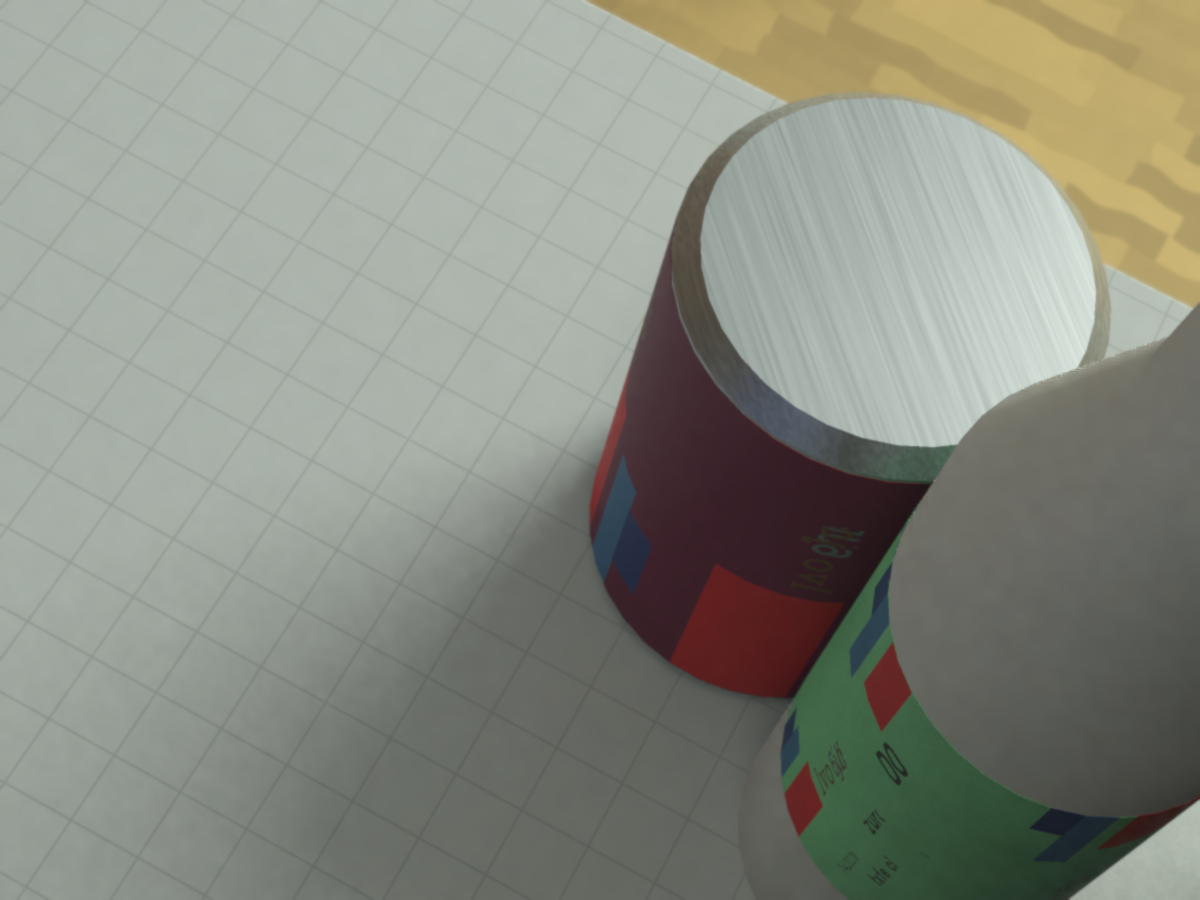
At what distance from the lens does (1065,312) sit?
0.347 m

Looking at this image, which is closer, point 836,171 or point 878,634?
point 878,634

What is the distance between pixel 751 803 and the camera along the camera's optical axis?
40.5cm

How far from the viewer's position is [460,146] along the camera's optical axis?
18.81 inches

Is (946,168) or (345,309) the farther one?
(345,309)

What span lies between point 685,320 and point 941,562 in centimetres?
7.0

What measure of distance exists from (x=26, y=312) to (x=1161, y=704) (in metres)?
0.264

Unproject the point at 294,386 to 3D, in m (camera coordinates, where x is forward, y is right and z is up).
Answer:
(0.446, -0.064, 0.013)

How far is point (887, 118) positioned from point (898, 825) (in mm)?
118

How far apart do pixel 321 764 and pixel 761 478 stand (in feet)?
0.382

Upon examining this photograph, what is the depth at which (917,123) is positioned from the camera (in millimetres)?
360

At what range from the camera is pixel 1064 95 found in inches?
51.06

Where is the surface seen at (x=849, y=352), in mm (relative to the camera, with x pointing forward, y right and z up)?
(338, 40, 15)

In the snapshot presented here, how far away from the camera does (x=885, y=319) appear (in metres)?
0.342

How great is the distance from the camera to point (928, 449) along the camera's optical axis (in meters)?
0.333

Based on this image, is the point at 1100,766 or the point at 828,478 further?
the point at 828,478

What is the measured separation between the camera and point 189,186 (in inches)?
18.25
